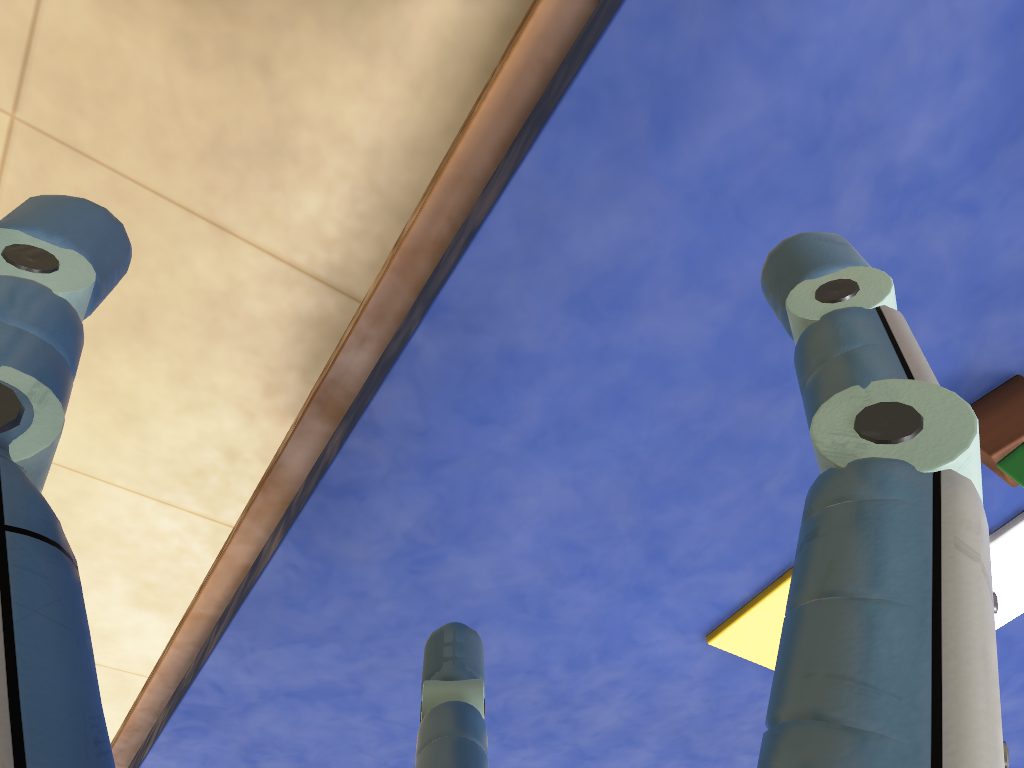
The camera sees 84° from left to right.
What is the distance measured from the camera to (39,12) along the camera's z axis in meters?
0.84

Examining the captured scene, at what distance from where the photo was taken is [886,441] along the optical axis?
6.8 centimetres

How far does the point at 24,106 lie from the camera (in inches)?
35.33

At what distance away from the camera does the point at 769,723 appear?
5.6cm

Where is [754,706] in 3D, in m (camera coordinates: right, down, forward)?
(0.237, 0.315, 0.553)

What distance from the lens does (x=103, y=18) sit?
33.32 inches

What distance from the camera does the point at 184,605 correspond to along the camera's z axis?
1518 millimetres

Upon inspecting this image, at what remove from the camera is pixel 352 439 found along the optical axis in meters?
0.35

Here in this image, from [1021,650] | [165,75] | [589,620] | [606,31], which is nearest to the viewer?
[606,31]

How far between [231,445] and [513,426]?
1.11 metres

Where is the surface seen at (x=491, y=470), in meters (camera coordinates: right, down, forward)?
(-0.014, 0.057, 0.374)

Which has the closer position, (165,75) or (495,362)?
(495,362)

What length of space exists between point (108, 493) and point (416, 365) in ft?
4.39

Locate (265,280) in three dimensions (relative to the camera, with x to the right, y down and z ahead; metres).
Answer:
(-0.467, -0.196, 1.073)

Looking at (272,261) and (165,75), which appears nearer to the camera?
(165,75)

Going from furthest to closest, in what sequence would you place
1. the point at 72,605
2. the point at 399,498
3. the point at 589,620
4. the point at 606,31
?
the point at 589,620, the point at 399,498, the point at 606,31, the point at 72,605

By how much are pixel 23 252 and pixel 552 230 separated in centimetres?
23.8

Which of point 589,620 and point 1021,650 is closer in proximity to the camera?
point 589,620

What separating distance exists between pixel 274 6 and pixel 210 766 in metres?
0.99

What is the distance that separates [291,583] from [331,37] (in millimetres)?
837

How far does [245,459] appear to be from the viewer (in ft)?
4.21

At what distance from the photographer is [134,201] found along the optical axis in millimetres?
983

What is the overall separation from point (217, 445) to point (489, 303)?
1.16 meters
